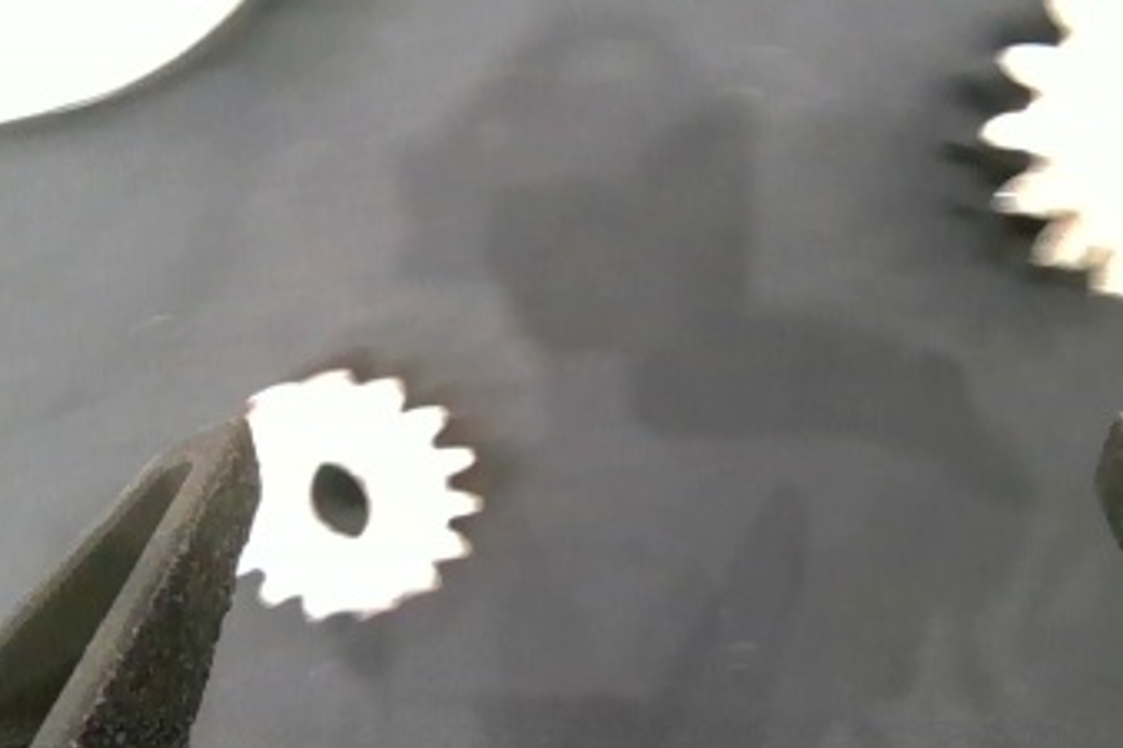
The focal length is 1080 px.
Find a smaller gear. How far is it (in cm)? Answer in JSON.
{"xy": [353, 536], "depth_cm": 18.3}
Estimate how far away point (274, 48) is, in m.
0.179
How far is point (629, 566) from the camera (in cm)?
20.5
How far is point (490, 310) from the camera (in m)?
0.191
